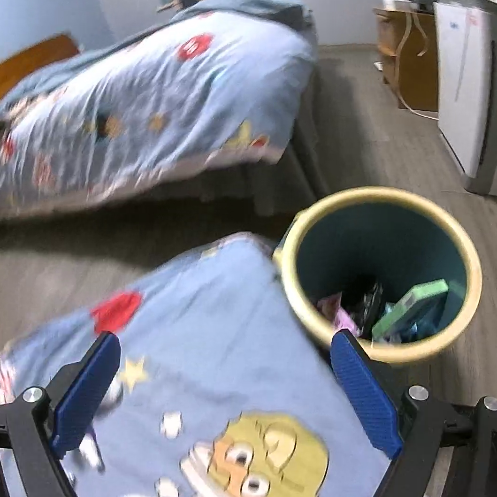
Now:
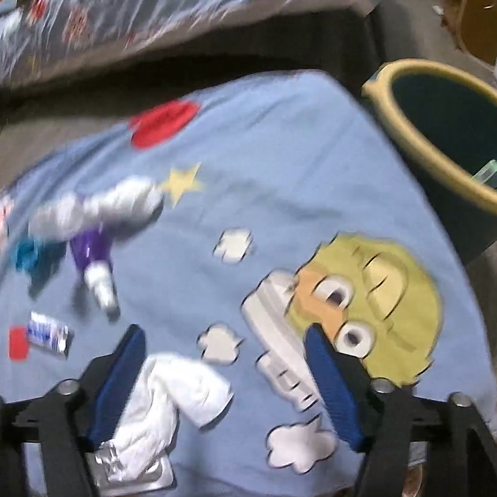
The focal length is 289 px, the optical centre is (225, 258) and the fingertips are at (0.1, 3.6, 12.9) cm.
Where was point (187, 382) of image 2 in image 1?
out of view
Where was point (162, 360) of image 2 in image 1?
out of view
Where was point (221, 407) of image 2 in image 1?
out of view
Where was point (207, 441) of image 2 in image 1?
out of view
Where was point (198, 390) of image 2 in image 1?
out of view
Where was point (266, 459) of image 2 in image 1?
out of view
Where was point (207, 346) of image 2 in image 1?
[160, 490]
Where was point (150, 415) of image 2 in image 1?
out of view
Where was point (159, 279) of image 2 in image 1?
[126, 446]
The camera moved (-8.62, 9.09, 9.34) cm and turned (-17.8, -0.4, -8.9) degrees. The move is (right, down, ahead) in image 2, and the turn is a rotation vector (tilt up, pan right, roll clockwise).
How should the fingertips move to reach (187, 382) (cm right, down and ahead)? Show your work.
Same point in image 1: out of view, so can't triangulate
Estimated depth ≈ 18.1 cm
Right of the camera ≈ -2.5 cm
Down from the camera ≈ 8.3 cm
Offset = (right, down, depth) - fingertips = (-2.5, 8.3, 18.1) - (0.1, 3.6, 12.9) = (-2.6, 4.7, 5.2) cm
Between the fingers? no
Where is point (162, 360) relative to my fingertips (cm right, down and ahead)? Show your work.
Same point in image 1: out of view, so can't triangulate
Estimated depth ≈ 18.9 cm
Right of the camera ≈ -4.4 cm
Down from the camera ≈ 7.1 cm
Offset = (right, down, depth) - fingertips = (-4.4, 7.1, 18.9) - (0.1, 3.6, 12.9) = (-4.5, 3.5, 6.0) cm
Between the fingers? no
